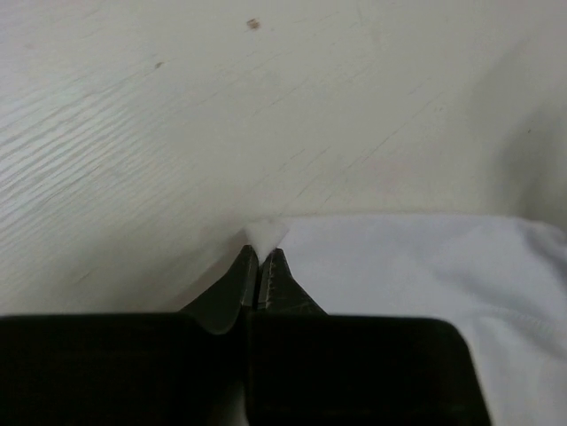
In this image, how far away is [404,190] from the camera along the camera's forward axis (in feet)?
0.690

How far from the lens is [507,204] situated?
0.872 feet

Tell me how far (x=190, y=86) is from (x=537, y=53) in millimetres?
304

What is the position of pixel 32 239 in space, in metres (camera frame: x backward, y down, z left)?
(-0.119, 0.008, 0.085)

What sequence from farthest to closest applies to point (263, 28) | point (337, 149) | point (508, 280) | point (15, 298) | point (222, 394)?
point (508, 280)
point (337, 149)
point (263, 28)
point (15, 298)
point (222, 394)

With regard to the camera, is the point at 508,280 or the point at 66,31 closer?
the point at 66,31

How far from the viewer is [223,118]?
15.4 cm

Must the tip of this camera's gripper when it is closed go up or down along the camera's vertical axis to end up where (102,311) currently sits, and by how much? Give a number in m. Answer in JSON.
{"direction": "down", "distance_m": 0.019}

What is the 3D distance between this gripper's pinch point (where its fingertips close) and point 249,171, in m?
0.039

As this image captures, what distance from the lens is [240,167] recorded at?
15.7 centimetres

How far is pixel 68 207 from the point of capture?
0.124 m

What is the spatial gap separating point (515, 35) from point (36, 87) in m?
0.328

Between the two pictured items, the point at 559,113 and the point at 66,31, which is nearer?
the point at 66,31

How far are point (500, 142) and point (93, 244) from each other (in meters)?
0.281

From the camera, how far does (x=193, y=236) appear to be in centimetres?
14.7

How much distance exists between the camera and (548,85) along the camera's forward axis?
0.299 m

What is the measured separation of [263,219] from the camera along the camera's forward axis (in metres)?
0.163

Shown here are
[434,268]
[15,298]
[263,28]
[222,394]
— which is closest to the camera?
[222,394]

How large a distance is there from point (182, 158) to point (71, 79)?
0.048m

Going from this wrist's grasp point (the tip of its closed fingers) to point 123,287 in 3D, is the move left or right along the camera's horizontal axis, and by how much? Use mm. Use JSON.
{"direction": "left", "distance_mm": 54}

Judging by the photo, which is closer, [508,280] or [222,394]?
[222,394]

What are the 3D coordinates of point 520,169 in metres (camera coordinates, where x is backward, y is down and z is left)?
(-0.276, -0.038, -0.195)

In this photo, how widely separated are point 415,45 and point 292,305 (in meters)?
0.202

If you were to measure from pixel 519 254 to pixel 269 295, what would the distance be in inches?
9.19

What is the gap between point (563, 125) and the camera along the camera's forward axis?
31.4 cm

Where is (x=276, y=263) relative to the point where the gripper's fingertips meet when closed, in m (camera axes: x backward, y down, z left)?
(0.030, -0.001, -0.005)

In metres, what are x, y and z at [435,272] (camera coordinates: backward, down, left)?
(-0.213, 0.034, -0.098)
